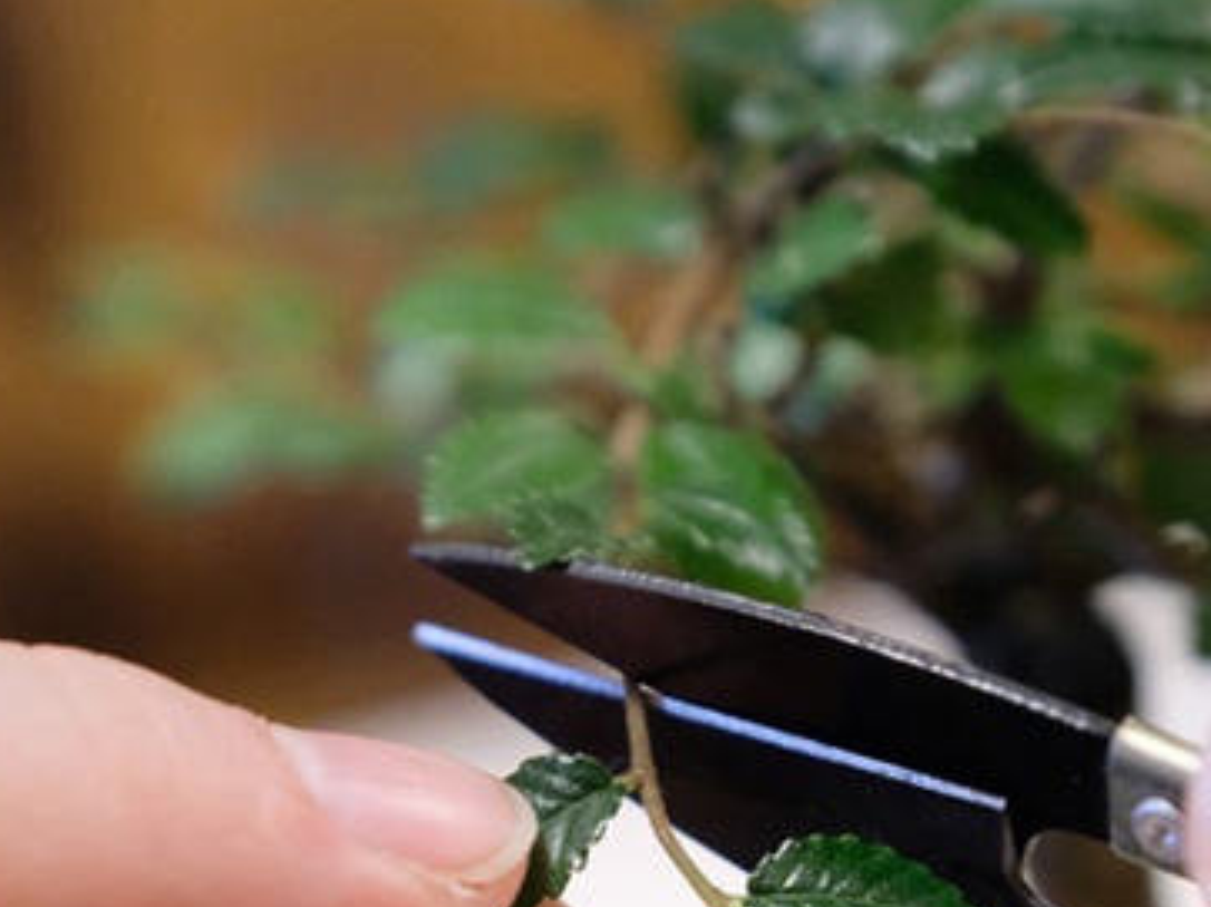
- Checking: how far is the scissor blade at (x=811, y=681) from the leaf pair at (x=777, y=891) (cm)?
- 1.2 centimeters
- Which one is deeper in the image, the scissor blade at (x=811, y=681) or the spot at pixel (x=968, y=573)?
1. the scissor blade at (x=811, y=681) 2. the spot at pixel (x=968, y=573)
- 2. the spot at pixel (x=968, y=573)
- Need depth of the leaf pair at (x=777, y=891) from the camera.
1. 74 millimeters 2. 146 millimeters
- 2. 146 millimeters
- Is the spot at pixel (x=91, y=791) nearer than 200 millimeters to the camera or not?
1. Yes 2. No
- 1. Yes
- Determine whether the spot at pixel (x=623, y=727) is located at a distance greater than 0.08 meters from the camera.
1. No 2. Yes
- 2. Yes
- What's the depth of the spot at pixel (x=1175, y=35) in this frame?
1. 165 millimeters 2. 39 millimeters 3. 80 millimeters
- 1. 165 millimeters
